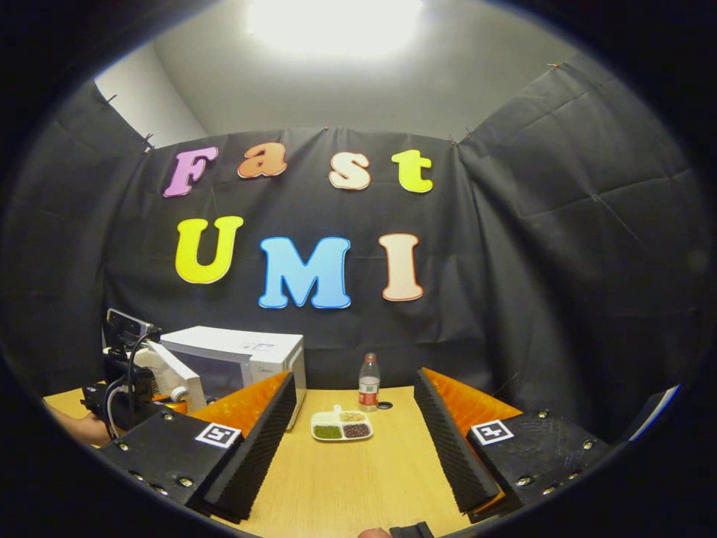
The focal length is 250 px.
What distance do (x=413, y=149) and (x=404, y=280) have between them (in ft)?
2.488

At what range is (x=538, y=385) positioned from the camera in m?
0.554

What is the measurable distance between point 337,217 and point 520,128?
88.0 centimetres

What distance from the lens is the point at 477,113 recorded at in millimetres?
1741

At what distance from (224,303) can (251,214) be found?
42.3cm

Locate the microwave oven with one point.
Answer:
(246, 355)

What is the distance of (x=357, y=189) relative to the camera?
97.8 cm

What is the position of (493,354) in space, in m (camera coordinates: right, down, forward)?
(0.539, 0.382, 0.791)

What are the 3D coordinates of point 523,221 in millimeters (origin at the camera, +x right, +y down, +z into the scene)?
(593, -196, 701)

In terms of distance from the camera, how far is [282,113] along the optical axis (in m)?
1.930

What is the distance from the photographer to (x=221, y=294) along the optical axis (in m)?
0.819

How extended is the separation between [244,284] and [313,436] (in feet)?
2.139

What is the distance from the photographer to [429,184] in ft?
3.349

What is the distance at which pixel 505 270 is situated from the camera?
2.561 ft

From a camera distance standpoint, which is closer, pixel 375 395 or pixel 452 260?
pixel 375 395

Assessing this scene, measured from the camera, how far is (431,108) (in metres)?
1.795

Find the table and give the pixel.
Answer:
(351, 486)

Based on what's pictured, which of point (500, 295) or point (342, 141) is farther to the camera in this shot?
point (342, 141)

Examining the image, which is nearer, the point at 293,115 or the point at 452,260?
the point at 452,260
